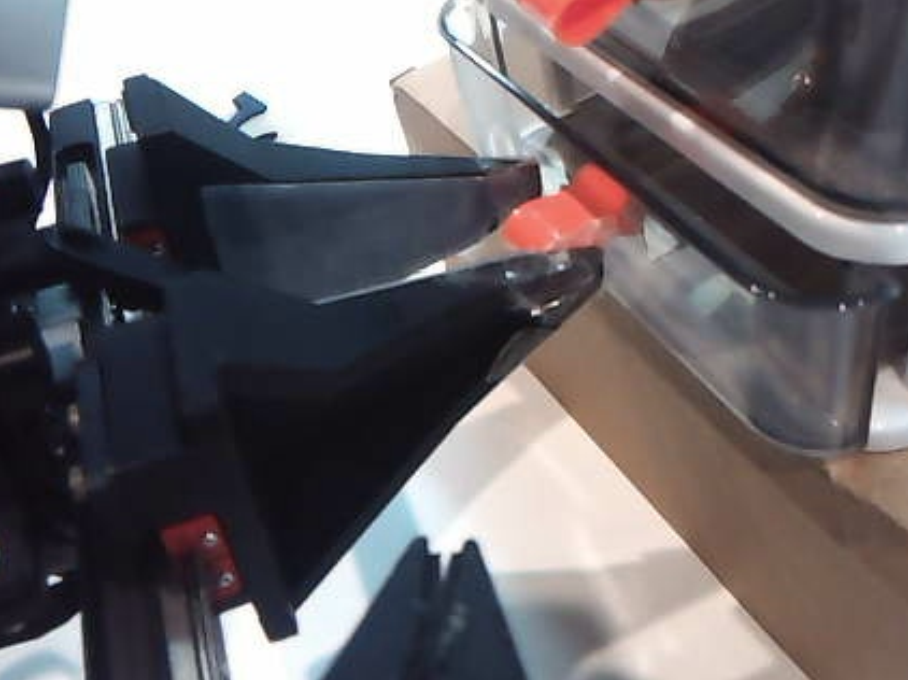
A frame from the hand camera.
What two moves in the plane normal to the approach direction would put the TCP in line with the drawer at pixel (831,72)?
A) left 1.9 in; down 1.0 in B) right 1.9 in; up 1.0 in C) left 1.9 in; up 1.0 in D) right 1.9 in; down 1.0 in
B
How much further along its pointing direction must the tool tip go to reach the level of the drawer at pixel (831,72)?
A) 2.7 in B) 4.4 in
A
